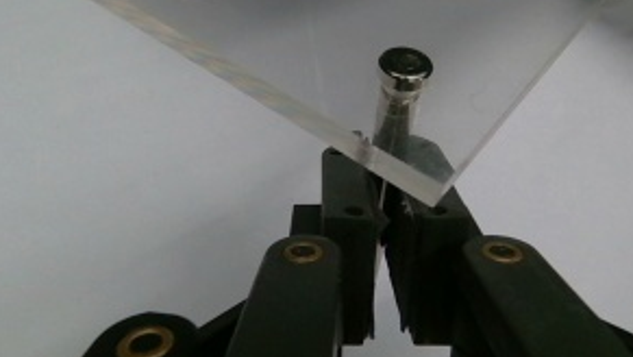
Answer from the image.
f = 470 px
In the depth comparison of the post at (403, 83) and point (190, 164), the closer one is the post at (403, 83).
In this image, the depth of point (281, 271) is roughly 7 centimeters.
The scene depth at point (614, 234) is 17 centimeters.
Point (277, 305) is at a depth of 6 centimeters.
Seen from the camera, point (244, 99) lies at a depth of 17 centimeters.
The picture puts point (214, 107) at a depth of 16 centimeters.
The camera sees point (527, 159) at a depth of 18 centimeters.
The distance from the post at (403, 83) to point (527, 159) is 11 centimeters.
